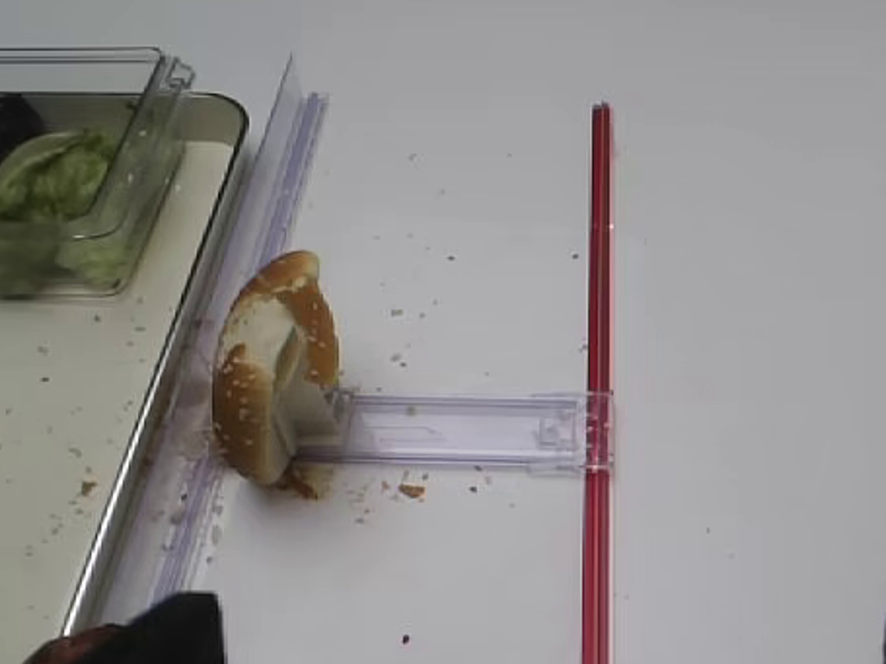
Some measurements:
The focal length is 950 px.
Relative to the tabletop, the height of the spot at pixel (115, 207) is 28 mm.
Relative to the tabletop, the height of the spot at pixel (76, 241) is 23 mm.
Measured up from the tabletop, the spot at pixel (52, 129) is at 16 mm.
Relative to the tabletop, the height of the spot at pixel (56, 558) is 0 mm.
